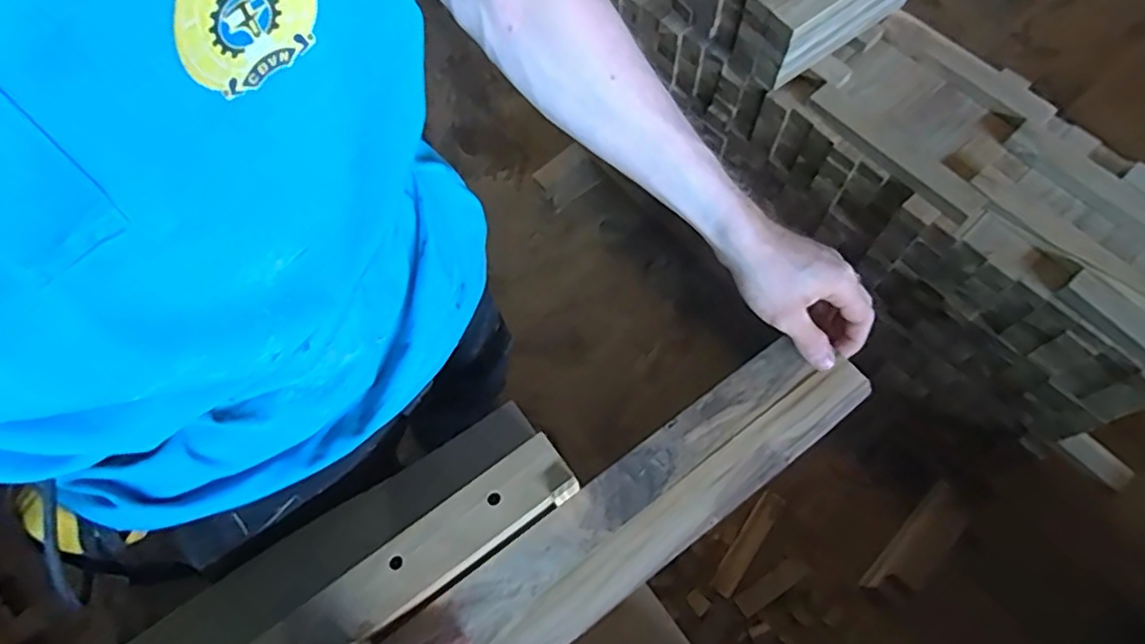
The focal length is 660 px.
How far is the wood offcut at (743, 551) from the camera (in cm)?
120.9
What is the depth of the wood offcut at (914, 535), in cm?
110.7
